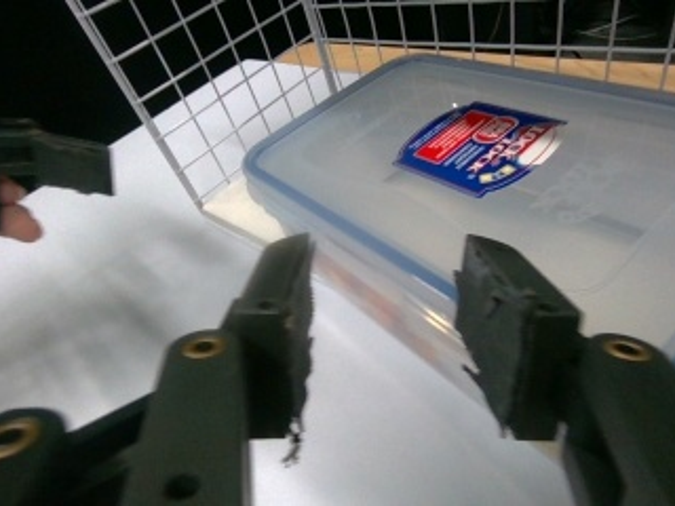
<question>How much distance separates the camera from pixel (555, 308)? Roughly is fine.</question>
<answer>73 millimeters</answer>
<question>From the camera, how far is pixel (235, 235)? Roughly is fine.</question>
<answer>320 millimeters</answer>
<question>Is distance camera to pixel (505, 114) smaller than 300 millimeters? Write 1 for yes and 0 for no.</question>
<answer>1</answer>
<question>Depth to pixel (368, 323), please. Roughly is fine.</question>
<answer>234 millimeters</answer>
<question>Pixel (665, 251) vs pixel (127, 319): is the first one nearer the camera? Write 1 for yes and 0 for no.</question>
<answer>1</answer>
